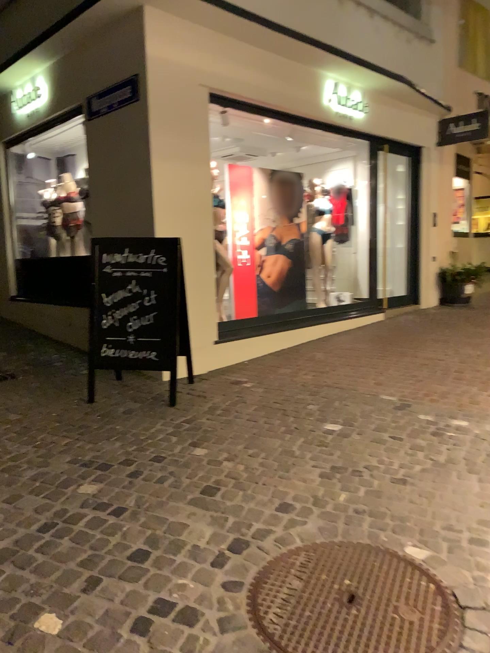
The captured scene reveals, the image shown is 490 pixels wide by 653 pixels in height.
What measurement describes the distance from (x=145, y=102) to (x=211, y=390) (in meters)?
2.39

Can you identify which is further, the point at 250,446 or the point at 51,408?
the point at 51,408

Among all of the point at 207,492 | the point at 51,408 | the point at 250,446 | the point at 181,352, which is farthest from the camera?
the point at 181,352

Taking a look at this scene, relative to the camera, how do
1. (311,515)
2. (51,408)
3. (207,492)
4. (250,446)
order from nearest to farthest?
(311,515)
(207,492)
(250,446)
(51,408)

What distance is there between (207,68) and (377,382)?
3.10m

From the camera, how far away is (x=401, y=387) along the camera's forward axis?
168 inches

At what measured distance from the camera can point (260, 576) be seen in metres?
2.05

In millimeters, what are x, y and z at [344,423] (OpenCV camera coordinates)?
(658, 681, 3533)

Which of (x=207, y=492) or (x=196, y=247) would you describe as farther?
(x=196, y=247)

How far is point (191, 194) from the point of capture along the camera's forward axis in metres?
4.74

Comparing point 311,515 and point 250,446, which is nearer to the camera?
point 311,515

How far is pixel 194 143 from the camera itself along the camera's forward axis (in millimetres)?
4730

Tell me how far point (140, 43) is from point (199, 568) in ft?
12.9

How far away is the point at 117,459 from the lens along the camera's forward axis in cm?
305

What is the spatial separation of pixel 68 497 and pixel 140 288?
5.73ft

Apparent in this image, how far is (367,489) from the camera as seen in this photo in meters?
2.67

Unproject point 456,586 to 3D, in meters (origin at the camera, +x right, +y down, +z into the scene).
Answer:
(0.77, 0.97, 1.95)

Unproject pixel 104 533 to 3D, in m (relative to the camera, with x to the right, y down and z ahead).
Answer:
(-0.60, 0.92, 2.33)

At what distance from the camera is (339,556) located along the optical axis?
2.15 m

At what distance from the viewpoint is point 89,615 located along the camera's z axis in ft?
6.08

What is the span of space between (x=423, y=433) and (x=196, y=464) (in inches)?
56.3

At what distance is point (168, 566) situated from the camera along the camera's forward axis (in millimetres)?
2113

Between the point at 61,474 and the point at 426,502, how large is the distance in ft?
6.10
